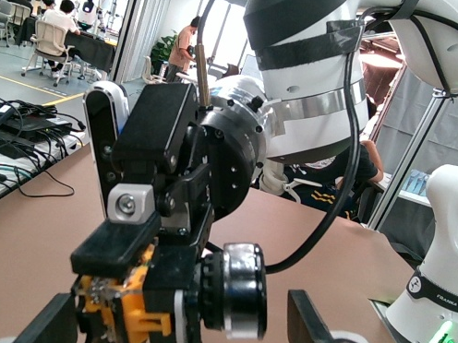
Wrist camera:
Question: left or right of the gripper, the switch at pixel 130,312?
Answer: left

